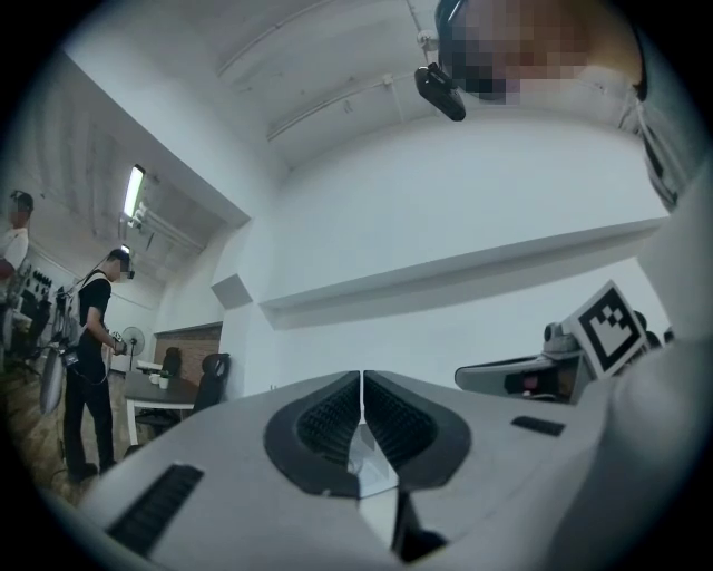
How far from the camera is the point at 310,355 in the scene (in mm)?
876

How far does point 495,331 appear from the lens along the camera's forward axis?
1.872ft

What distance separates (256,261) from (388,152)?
1.24 meters

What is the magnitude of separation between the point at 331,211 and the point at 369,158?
1.861ft

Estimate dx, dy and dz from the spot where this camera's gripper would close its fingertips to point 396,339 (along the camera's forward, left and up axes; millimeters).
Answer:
(621, -161, -193)

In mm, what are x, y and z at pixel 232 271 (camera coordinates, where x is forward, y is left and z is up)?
(913, 799, 86)

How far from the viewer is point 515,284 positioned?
0.59m

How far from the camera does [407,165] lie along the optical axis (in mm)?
916

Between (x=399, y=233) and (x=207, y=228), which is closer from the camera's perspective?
(x=399, y=233)

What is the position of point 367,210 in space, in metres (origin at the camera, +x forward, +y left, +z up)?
(0.887, -0.046, 0.418)

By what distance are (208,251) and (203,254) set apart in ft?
0.87

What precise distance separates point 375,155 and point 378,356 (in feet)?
4.49

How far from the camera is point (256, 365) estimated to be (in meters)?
0.85

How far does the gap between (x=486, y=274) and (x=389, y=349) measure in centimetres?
56.5

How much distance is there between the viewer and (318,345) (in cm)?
87.8

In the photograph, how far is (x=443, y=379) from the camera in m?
0.59

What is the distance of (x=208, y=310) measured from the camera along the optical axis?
1.35 meters

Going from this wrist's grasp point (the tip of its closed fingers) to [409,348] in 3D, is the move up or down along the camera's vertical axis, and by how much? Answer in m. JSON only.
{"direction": "down", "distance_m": 0.224}

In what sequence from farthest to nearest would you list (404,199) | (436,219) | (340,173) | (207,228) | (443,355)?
(207,228), (340,173), (404,199), (436,219), (443,355)

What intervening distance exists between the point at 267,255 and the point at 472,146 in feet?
5.21

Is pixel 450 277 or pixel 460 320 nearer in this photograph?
pixel 460 320

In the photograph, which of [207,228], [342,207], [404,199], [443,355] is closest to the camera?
[443,355]

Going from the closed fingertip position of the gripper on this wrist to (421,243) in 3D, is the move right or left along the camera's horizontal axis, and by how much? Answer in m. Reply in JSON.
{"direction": "right", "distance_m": 0.260}

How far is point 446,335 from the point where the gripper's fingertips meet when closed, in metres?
0.67

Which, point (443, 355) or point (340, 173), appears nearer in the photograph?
point (443, 355)

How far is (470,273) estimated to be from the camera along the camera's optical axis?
0.69 meters

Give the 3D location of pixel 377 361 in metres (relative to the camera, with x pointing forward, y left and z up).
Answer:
(0.726, -0.084, -0.351)
